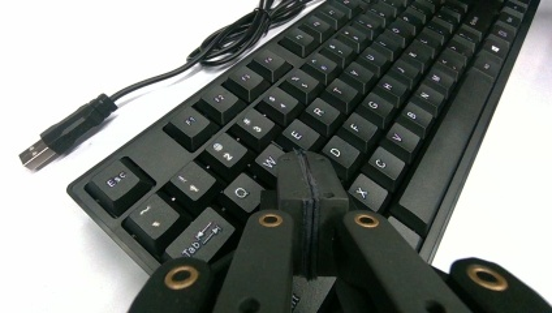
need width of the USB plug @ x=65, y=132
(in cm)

1.1

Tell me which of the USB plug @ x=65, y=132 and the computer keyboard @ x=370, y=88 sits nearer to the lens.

USB plug

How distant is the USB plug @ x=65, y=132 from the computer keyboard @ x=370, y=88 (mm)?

155

